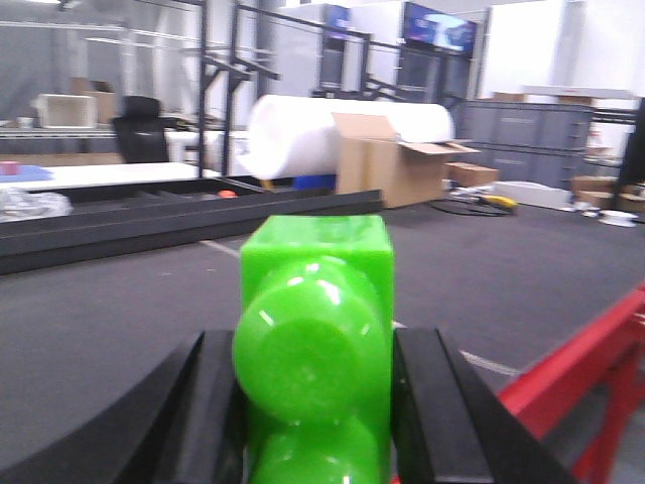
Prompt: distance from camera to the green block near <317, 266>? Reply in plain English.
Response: Its depth is about 10 centimetres.

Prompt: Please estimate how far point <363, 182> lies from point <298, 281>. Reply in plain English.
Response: ~174 centimetres

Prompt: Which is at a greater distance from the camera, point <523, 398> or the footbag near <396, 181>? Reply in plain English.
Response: The camera can't see the footbag from here.

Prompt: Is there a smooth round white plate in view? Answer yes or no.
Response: No.

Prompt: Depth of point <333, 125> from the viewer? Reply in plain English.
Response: 198 centimetres.

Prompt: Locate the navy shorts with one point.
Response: I don't see the navy shorts anywhere in the frame.

